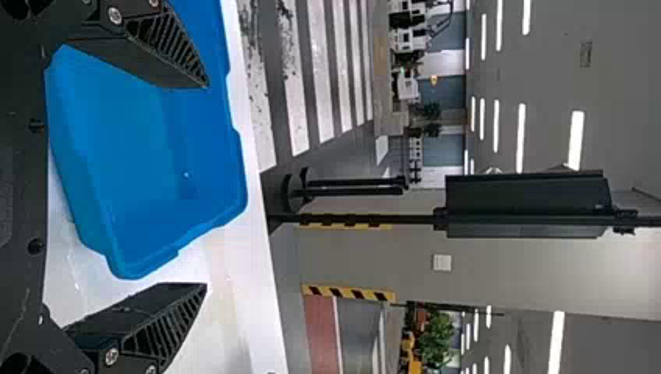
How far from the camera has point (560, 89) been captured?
4199 mm

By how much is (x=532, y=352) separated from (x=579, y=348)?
1.584 m

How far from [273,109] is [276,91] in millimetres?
164

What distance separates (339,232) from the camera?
2691 millimetres

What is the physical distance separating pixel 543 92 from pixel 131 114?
5564 millimetres

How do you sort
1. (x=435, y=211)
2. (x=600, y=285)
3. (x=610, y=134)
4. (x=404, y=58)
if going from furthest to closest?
1. (x=404, y=58)
2. (x=610, y=134)
3. (x=600, y=285)
4. (x=435, y=211)

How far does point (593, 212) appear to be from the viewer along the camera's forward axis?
1521 mm

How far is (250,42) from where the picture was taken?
2.141 metres

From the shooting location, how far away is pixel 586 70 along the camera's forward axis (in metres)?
3.528

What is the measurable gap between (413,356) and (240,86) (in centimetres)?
1114.6

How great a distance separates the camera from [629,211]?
1.453 m

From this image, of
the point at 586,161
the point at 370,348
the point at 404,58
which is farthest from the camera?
the point at 404,58

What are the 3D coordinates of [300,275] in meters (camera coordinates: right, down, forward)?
(-0.264, 0.768, 2.897)

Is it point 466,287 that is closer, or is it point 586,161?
point 466,287

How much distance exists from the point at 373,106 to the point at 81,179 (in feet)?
21.661

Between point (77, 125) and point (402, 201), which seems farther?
point (402, 201)

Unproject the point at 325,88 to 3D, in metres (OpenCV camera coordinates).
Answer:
(-0.064, -1.065, 3.670)

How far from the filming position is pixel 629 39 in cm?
283.3

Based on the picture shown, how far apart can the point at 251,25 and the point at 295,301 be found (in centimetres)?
213.1

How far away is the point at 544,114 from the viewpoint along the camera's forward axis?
4688 millimetres

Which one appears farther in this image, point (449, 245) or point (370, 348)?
point (370, 348)

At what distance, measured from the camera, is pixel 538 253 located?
7.506 feet

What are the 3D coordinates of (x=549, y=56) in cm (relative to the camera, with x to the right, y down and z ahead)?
(298.0, -176.1, 455.6)
